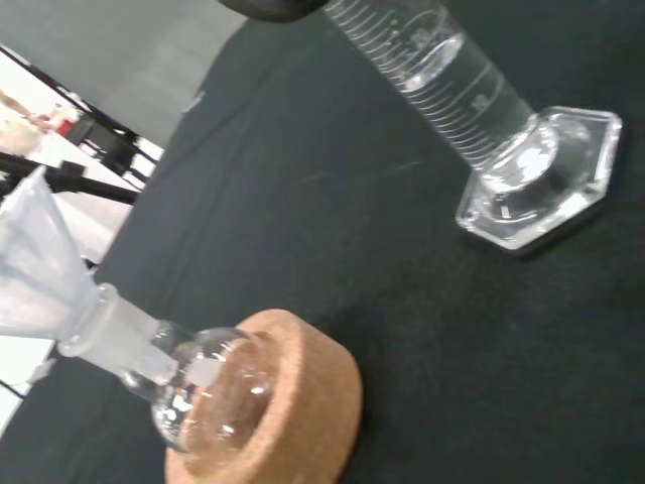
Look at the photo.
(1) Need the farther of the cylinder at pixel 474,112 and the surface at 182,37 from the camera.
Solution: the surface at 182,37
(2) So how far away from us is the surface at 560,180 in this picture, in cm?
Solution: about 20.5 cm
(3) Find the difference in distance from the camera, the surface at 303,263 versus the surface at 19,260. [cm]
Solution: about 14.4 cm
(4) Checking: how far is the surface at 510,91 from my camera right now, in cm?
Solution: about 20.2 cm
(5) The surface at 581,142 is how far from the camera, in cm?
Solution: about 20.9 cm
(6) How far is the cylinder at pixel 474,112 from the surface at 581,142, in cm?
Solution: about 4.2 cm
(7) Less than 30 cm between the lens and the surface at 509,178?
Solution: yes
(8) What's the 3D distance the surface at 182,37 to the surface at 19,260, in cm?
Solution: about 109.3 cm
